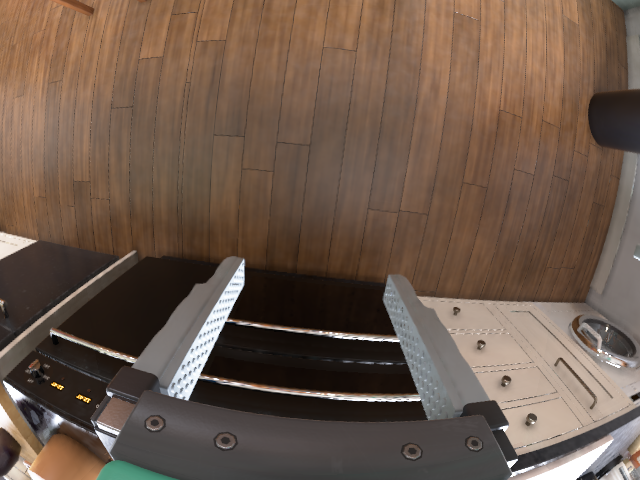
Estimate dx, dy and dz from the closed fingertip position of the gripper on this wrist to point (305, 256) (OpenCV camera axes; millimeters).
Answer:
(-56, 44, 1035)

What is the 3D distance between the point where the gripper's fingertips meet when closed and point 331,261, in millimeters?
1045

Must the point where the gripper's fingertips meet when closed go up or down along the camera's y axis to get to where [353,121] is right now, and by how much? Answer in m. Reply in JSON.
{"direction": "up", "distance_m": 0.458}

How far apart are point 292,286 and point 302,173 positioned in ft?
1.372

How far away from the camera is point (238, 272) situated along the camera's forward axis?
0.150 m

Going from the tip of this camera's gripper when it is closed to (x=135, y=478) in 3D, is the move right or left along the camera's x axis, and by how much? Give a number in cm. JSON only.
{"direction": "left", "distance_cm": 2.9}

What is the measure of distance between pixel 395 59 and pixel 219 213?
0.912 metres

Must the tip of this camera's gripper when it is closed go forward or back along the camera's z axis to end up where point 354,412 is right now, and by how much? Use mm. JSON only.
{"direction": "forward", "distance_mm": 352}

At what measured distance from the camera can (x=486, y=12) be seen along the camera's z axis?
2.832ft

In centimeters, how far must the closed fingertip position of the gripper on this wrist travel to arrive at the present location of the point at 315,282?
89.9

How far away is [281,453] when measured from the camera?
4.6cm

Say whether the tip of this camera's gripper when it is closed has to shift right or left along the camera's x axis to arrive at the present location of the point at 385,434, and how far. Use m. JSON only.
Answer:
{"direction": "right", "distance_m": 0.016}

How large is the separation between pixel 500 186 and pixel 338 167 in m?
0.704

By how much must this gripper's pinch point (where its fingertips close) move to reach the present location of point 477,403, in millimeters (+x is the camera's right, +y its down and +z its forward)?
(49, 26, -96)

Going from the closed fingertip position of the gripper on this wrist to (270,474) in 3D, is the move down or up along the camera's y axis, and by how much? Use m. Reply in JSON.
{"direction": "down", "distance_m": 0.019}

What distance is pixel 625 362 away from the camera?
0.674 metres

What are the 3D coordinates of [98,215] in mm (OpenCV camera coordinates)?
(-1048, -116, 1142)

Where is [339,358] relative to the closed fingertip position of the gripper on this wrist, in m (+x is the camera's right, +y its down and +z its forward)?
(0.049, 0.262, 0.513)

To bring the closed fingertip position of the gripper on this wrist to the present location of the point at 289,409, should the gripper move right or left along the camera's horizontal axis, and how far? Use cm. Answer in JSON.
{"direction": "left", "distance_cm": 5.6}

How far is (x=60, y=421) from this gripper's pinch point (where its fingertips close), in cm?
62.3
